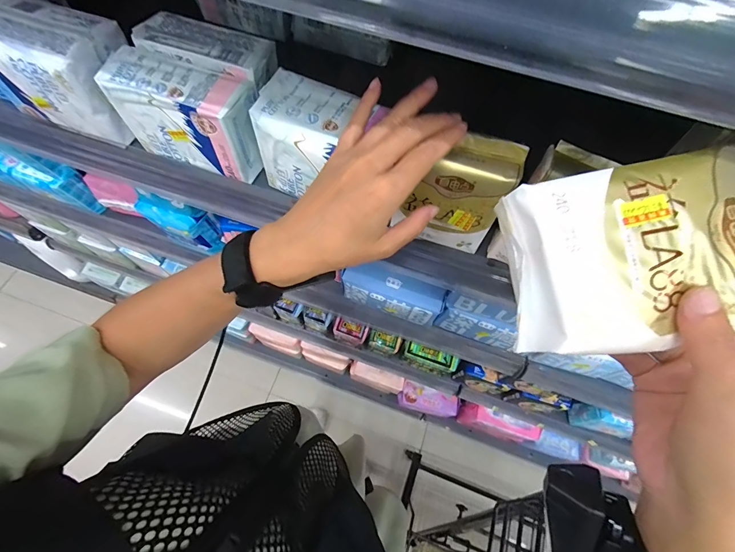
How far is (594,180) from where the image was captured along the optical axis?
174 mm

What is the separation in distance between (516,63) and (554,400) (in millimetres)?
752

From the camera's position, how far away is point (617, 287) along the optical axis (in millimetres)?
166

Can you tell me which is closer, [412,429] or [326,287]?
[326,287]

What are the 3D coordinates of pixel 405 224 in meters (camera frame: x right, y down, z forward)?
(0.028, -0.038, 0.255)

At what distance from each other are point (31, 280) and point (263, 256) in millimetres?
1606

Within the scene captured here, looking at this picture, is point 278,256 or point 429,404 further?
point 429,404

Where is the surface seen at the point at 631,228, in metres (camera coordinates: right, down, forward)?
(0.128, -0.023, 0.167)

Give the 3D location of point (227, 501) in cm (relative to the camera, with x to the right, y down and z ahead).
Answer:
(-9.7, 15.6, 23.8)

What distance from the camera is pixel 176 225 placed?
0.493 m

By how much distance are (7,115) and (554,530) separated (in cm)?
63.3

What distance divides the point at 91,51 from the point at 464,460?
4.189 ft

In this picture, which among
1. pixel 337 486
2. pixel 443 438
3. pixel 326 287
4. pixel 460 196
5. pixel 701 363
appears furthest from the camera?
pixel 443 438

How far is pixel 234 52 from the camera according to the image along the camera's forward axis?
1.048ft

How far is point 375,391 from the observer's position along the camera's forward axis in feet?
3.865

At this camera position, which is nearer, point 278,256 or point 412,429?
point 278,256

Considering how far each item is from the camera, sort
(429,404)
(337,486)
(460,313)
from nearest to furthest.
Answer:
1. (337,486)
2. (460,313)
3. (429,404)

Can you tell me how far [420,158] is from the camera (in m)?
0.228

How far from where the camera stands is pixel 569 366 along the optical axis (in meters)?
0.506

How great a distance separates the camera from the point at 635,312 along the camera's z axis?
0.552 feet

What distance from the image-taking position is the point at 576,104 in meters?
0.453

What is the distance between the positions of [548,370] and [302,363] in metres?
0.829

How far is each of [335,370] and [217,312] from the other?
2.927 ft
